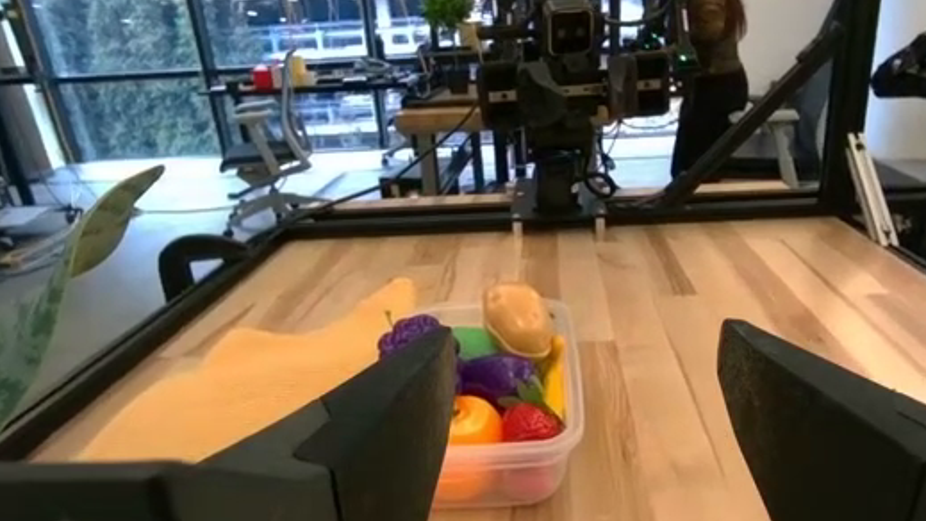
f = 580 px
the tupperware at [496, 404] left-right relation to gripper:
left
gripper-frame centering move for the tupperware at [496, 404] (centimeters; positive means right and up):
(-3.0, -14.6)
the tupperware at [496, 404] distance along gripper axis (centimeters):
19.1
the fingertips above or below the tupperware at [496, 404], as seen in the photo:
above
